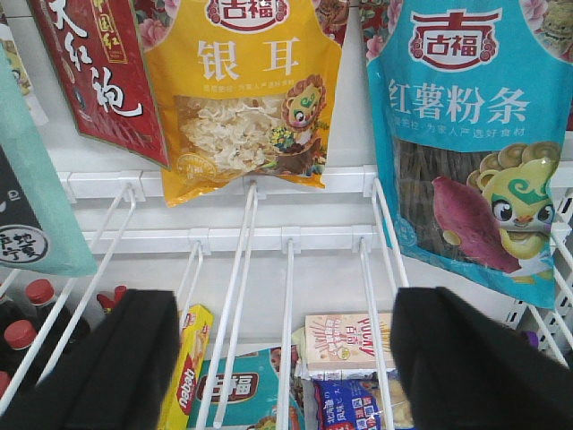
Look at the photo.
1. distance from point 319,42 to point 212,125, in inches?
4.9 in.
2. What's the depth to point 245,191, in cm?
53.4 cm.
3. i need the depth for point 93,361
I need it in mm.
84 mm.
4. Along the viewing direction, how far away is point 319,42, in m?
0.400 m.
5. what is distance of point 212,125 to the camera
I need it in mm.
421 mm.
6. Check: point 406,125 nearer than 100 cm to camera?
Yes.
